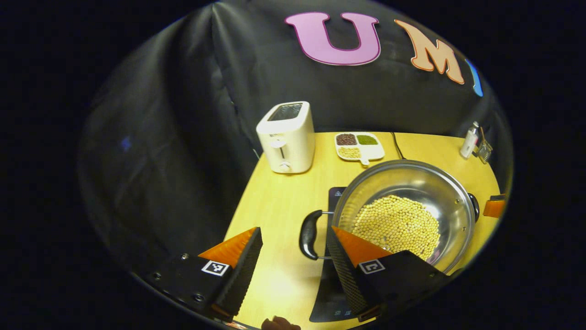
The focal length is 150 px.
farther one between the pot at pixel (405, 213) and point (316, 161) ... point (316, 161)
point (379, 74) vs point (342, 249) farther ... point (379, 74)
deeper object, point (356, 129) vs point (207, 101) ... point (356, 129)
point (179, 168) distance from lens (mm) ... 337
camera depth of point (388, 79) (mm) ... 322
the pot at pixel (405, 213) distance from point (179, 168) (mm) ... 562
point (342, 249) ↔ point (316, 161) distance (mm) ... 326
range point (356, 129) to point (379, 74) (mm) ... 264
